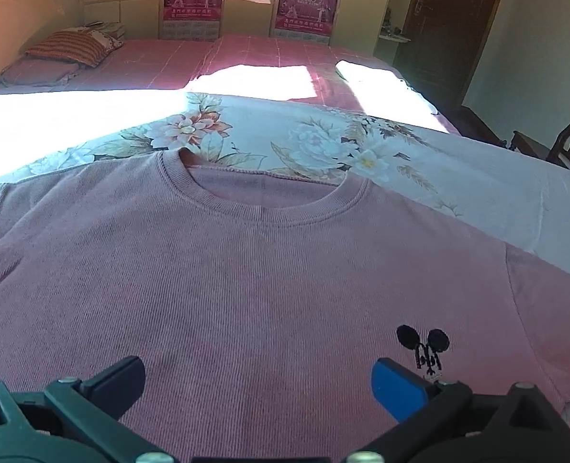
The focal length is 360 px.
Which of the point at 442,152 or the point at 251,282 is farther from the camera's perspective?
the point at 442,152

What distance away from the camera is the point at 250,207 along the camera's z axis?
31.6cm

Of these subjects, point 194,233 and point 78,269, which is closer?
point 78,269

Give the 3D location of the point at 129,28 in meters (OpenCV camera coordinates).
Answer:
(-1.038, -1.454, 2.029)

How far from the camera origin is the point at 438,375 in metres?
0.22

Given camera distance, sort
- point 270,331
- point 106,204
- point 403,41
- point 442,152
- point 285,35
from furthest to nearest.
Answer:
point 403,41 > point 285,35 > point 442,152 > point 106,204 > point 270,331

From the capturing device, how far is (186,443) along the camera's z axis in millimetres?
169

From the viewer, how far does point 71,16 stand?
1.71 metres

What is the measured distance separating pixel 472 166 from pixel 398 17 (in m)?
2.74

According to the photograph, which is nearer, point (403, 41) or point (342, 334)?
point (342, 334)

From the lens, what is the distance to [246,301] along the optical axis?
240 millimetres

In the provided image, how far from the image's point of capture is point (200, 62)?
1446mm

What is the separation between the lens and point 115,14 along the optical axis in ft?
6.32

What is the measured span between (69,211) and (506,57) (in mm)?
3501

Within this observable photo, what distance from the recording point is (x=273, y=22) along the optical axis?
2.16 meters

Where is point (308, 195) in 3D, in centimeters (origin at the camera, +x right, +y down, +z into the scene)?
(2.3, -3.4, 33.6)

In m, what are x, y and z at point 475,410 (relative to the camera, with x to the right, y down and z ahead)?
(0.055, 0.048, 0.080)

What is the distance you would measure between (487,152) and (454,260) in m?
0.32

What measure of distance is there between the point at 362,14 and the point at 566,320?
8.169 feet

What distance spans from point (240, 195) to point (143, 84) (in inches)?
46.77

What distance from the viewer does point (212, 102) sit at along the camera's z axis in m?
0.46

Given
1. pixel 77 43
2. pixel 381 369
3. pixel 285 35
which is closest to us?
pixel 381 369

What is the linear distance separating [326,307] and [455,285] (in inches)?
5.05
